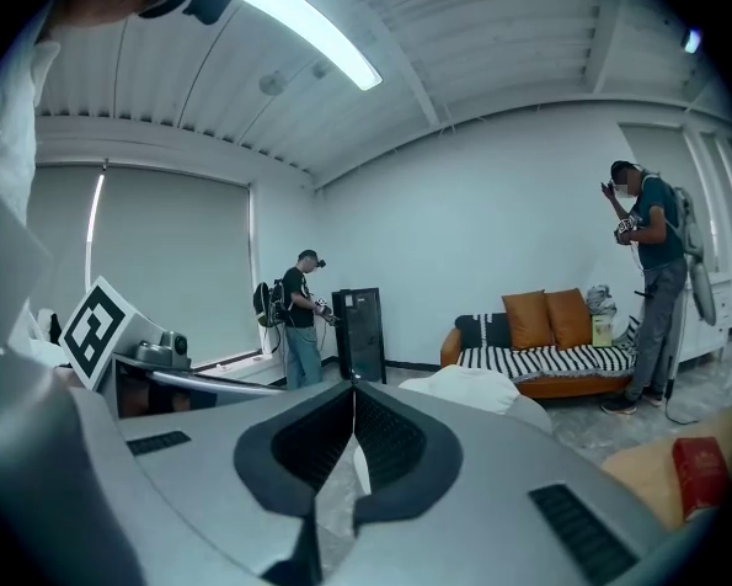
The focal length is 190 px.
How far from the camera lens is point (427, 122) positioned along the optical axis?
1.60 meters

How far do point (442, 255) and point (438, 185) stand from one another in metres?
0.80

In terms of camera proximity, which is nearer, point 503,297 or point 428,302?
point 503,297

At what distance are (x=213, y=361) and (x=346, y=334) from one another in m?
1.53

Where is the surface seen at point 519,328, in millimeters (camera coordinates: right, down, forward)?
(1300, 300, 1313)

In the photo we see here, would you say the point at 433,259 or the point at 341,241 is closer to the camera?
the point at 433,259

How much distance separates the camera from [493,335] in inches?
60.73

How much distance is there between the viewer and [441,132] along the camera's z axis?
1.66 metres

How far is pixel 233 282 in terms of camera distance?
1864 mm

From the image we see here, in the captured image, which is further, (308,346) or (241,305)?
(241,305)

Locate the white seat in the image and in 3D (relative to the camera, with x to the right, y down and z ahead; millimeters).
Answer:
(474, 388), at (557, 490, 825)

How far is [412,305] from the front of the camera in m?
2.13

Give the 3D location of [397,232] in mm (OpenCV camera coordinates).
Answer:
(384, -727, 2144)

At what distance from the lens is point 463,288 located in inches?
71.05

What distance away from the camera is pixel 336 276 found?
2.69 meters

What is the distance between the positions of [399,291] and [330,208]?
1648mm

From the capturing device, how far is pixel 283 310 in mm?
1690

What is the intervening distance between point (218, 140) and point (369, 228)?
2148mm
